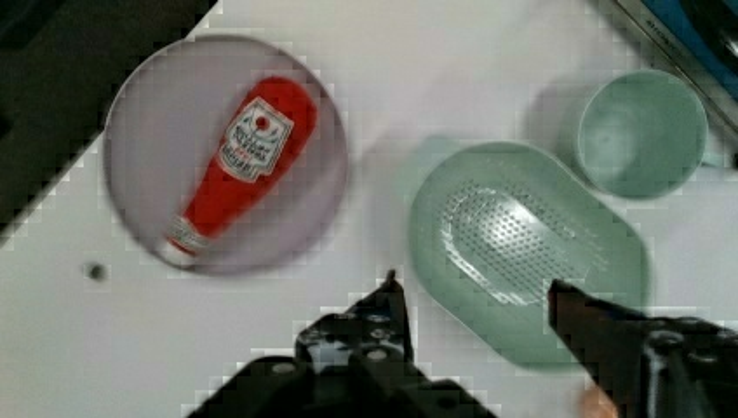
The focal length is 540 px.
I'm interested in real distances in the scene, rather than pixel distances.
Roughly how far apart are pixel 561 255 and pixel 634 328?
43.5 cm

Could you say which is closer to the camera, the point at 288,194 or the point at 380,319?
the point at 380,319

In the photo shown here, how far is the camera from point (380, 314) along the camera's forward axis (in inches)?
5.24

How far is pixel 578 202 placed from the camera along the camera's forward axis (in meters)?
0.530

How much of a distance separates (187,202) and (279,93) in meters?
0.146

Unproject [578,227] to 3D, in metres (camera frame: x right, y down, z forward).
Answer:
(0.201, 0.024, 0.538)

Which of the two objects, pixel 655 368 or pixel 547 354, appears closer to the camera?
pixel 655 368

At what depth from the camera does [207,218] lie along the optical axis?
1.796ft

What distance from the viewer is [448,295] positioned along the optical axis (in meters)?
0.547

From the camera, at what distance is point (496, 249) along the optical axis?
0.548 m

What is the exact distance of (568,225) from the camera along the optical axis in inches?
21.25

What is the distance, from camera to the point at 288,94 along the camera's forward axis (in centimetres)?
54.9

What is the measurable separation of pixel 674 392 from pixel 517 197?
0.438 metres

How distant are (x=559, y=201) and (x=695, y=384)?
1.479 feet

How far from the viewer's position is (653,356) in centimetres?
12.0

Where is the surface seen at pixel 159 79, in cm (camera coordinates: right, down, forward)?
(-22.1, -12.6, 54.7)

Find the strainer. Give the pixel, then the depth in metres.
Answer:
(528, 249), 0.547 metres
